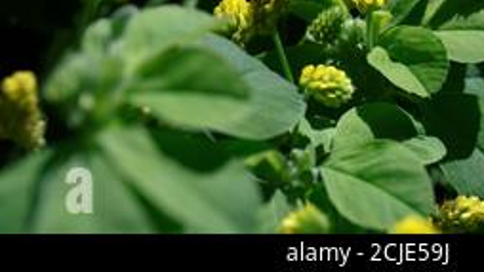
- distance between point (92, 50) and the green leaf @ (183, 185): 1.6 cm
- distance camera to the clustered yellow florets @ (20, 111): 16.6 cm
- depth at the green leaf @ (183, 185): 15.1 cm
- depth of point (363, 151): 17.3 cm
